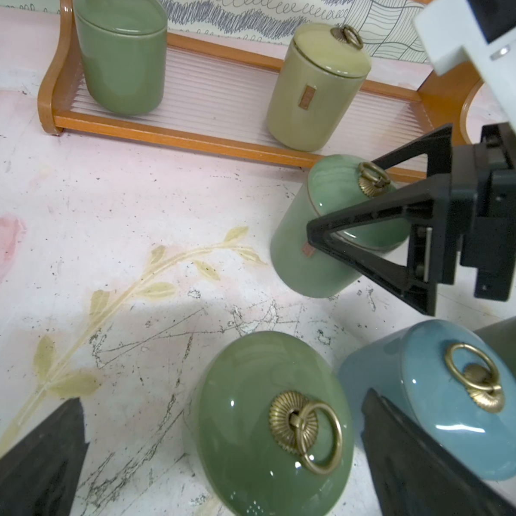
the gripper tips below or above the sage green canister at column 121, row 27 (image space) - Below
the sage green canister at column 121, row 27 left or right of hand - Left
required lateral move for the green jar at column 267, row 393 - Right
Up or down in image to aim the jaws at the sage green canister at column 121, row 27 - Up
